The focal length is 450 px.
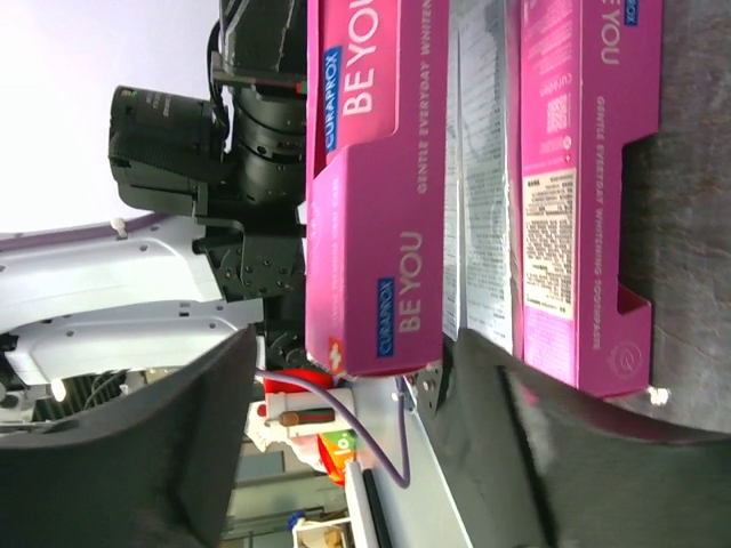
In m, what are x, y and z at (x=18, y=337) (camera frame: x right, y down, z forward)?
(-0.267, 0.048, 0.341)

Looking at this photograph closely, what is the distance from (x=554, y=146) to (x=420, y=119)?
0.233ft

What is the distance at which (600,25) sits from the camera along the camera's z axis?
14.8 cm

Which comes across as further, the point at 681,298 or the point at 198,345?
the point at 198,345

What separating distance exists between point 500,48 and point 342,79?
9.7 cm

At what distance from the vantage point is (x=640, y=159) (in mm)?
166

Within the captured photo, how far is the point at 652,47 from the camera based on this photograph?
152 mm

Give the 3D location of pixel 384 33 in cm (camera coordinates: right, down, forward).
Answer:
(0.6, -6.4, 11.8)

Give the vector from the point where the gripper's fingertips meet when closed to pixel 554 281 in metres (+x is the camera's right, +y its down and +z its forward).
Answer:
(0.074, -0.018, 0.020)

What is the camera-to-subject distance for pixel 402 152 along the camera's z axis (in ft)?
0.388

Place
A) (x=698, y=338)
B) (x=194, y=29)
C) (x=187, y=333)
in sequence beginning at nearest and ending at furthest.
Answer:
1. (x=698, y=338)
2. (x=187, y=333)
3. (x=194, y=29)

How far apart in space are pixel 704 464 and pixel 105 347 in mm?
401

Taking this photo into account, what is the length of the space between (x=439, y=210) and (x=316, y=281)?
0.043m

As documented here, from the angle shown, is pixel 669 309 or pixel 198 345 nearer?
pixel 669 309

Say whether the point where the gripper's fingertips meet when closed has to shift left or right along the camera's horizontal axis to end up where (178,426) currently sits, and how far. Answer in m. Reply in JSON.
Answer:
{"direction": "left", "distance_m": 0.033}

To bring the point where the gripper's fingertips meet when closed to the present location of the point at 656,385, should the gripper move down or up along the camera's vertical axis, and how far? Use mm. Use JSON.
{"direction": "down", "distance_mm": 20}

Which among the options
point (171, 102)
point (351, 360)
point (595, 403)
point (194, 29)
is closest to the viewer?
point (595, 403)

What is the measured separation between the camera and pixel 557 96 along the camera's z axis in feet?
0.525

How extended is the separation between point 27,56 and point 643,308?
2.240ft

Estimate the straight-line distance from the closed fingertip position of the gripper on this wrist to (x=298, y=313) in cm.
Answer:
25.3

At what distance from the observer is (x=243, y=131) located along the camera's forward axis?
0.814 feet

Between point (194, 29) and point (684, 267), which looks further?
point (194, 29)

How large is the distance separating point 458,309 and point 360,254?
14.7cm

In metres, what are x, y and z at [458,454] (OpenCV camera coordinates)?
(0.074, 0.140, 0.346)

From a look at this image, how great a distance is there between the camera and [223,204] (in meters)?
0.295

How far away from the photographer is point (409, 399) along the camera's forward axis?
487 mm

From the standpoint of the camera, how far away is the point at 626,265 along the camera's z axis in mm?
175
